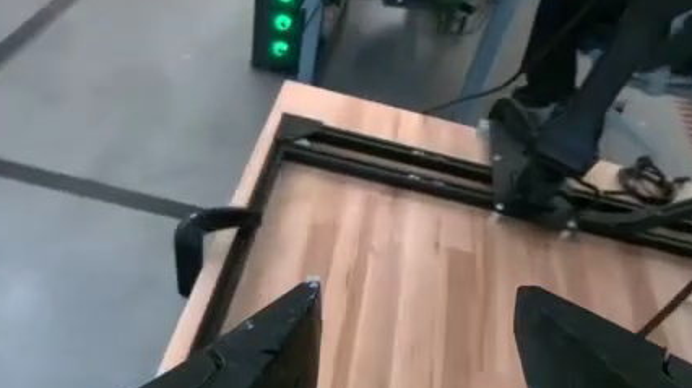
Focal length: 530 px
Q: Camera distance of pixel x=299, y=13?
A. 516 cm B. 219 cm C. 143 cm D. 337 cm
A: B
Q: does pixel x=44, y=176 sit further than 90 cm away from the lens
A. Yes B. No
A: A
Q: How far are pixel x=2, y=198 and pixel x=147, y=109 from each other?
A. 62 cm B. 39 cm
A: A
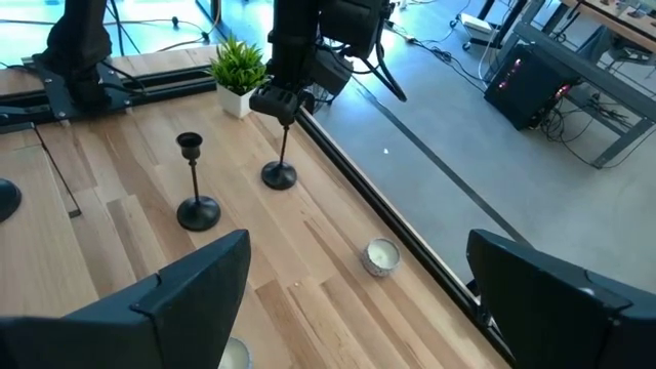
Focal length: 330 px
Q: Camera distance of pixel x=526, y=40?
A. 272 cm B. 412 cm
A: A
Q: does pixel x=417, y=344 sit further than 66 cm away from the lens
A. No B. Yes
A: A
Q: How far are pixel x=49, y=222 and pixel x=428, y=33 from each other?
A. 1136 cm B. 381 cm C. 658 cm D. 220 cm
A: B
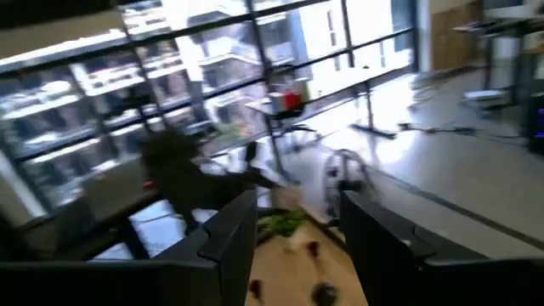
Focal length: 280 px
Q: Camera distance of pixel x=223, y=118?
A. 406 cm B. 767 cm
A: A
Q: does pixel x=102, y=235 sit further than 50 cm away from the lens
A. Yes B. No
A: A
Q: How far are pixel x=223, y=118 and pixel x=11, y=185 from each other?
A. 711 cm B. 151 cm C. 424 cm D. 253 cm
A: D
